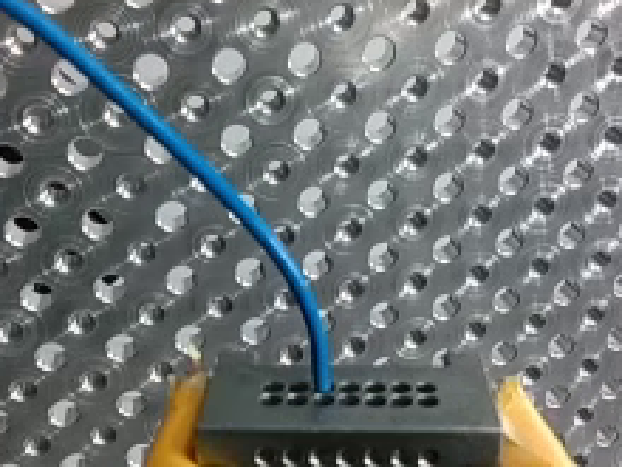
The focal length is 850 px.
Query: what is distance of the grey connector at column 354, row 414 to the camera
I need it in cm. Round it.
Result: 12 centimetres
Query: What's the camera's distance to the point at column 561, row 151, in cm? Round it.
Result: 25 centimetres
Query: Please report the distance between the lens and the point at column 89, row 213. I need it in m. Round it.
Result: 0.24 metres
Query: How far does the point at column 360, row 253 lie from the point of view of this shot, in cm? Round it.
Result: 25 centimetres
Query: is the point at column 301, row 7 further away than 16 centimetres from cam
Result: yes
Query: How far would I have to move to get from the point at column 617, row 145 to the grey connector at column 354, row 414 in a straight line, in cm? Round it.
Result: 17 centimetres
